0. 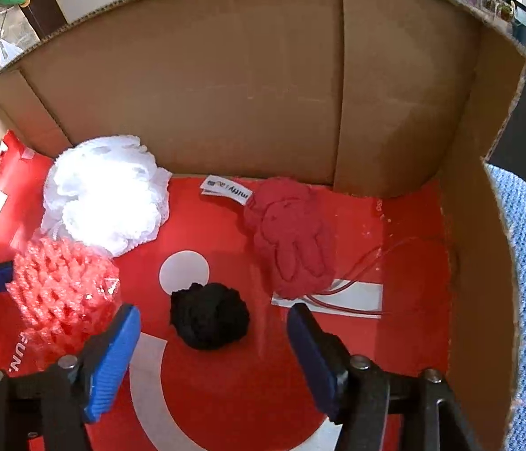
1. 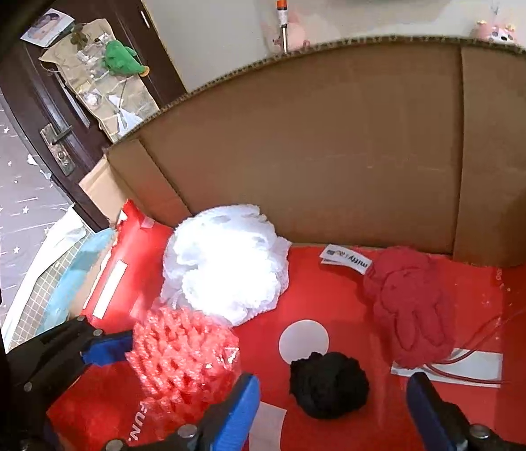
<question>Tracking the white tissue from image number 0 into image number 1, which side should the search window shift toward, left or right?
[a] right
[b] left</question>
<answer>[a] right</answer>
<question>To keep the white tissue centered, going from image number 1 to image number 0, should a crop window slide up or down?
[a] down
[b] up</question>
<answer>[b] up</answer>
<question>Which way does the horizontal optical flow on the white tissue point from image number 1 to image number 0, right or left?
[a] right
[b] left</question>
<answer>[b] left</answer>
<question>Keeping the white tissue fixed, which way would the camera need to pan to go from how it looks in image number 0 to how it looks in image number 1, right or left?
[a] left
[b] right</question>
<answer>[a] left</answer>
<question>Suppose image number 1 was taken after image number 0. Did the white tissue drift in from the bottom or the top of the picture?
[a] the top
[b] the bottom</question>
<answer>[a] the top</answer>
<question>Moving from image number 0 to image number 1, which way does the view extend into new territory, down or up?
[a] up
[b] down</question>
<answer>[a] up</answer>
